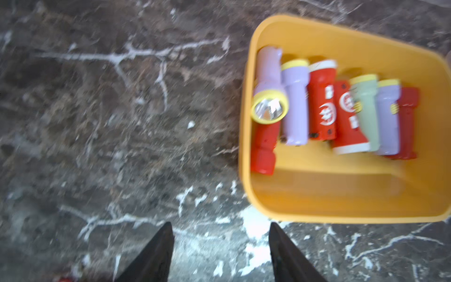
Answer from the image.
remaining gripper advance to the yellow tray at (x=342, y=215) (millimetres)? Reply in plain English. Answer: Along where the gripper points, the separation between its tips and the yellow tray at (x=342, y=215) is 84 mm.
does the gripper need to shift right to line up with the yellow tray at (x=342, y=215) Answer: yes
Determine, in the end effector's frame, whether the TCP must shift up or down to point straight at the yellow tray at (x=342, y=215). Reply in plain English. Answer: To aim directly at the yellow tray at (x=342, y=215), the end effector must shift, in its own frame, down.
